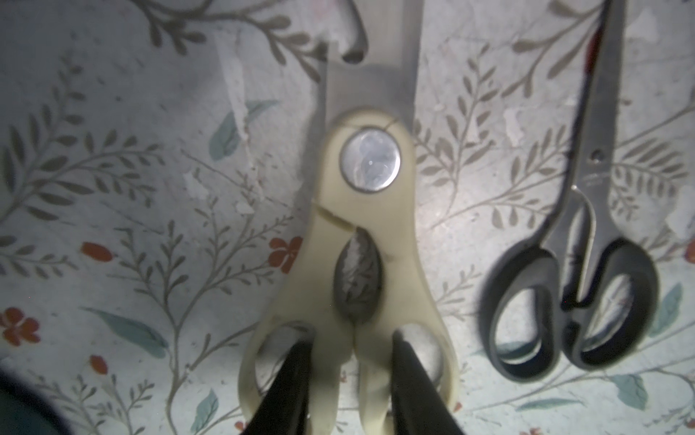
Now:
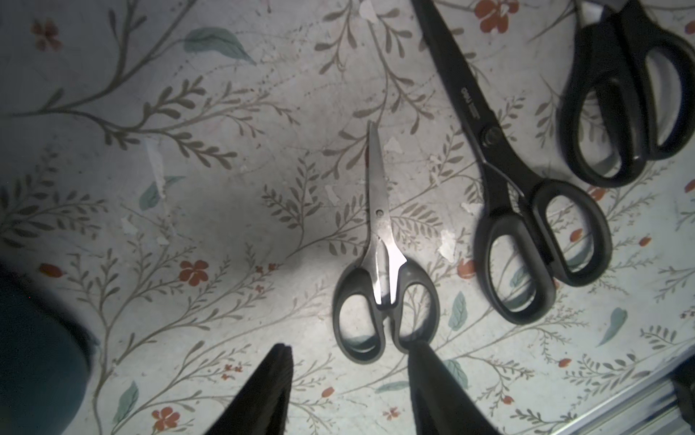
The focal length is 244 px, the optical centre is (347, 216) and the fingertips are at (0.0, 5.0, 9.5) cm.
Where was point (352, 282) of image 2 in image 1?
[528, 270]
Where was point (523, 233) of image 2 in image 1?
out of view
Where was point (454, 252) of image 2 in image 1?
[690, 222]
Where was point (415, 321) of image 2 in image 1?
[596, 323]
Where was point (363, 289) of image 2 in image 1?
[546, 281]
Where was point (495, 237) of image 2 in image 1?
out of view
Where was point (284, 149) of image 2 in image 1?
[446, 42]
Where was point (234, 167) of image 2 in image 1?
[357, 80]
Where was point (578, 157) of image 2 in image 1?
out of view
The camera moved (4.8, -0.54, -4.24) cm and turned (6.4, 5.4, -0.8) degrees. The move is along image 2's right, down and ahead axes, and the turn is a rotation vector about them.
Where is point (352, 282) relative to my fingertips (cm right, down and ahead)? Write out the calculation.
Match in image 1: (528, 270)
Lens distortion: small
Corrected for the turn = (528, 270) rotated by (-6.4, -5.4, 0.8) degrees = (499, 297)
Shift in x = 499 - 352 = 147 px
Pixels from centre = 499 - 347 = 152 px
Depth = (focal length * move right - pixels from centre * move ahead) / shift = (244 * 4.8 - 152 * (-4.24)) / 147 = (1171.2 - (-644.48)) / 147 = 1815.68 / 147 = 12.4 cm
Right of the camera ≈ 0.3 cm
Down from the camera ≈ 3.1 cm
From the fingertips = (right, down, depth) - fingertips = (0.3, 3.1, 12.4) - (0.0, 5.0, 9.5) = (0.3, -1.9, 2.9) cm
Would closing now pinch that exact spot? no
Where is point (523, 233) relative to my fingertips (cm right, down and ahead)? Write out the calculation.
Match in image 1: out of view, so can't triangulate
Depth ≈ 12.3 cm
Right of the camera = (x - centre x) * depth / focal length = (523 - 347) * 12.3 / 244 = 8.9 cm
Down from the camera = (y - centre y) * depth / focal length = (233 - 216) * 12.3 / 244 = 0.9 cm
From the fingertips = (right, down, depth) - fingertips = (8.9, 0.9, 12.3) - (0.0, 5.0, 9.5) = (8.9, -4.1, 2.8) cm
Would closing now pinch that exact spot? no
